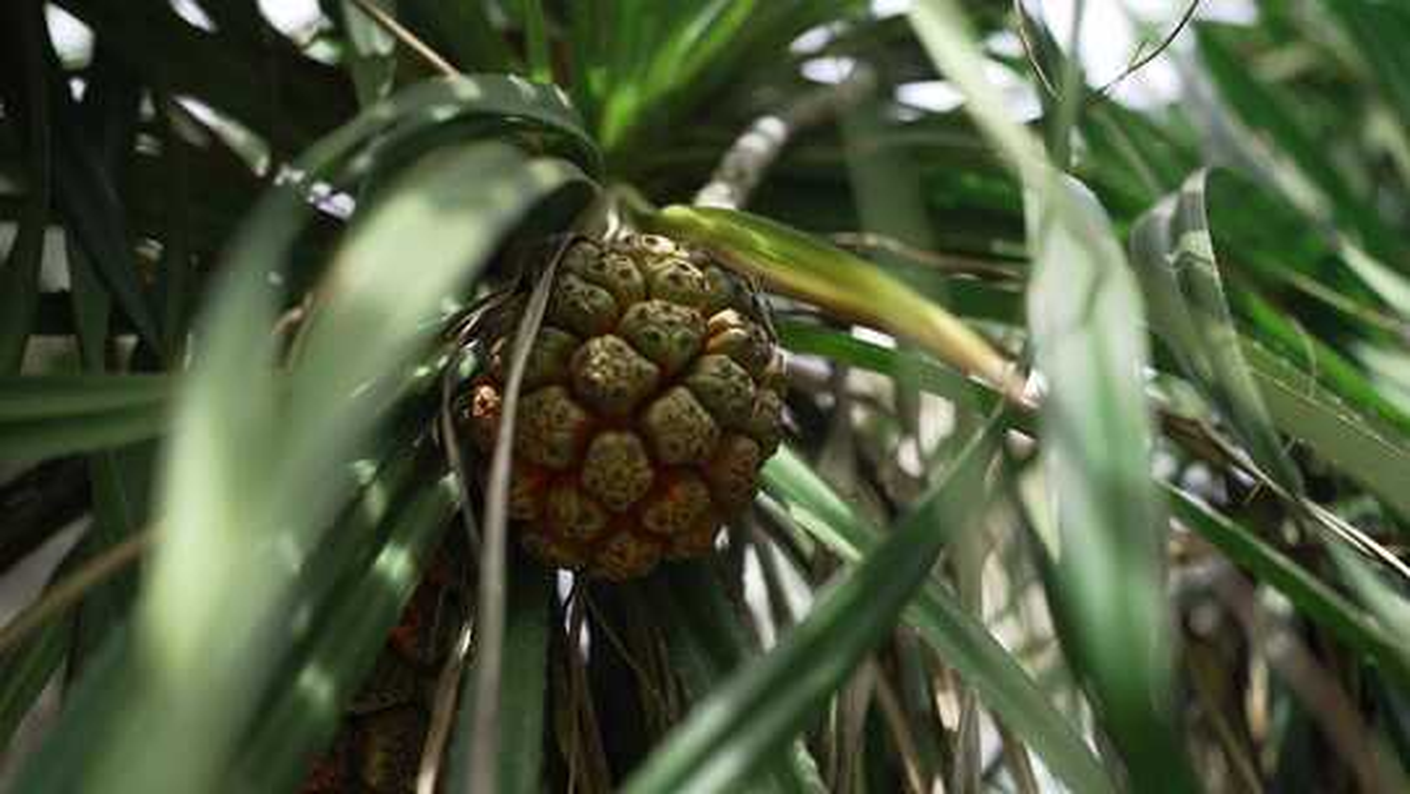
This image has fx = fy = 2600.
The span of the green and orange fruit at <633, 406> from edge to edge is 0.15 m.
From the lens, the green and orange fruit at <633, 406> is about 1.30 m away.
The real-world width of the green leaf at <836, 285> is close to 0.03 m.
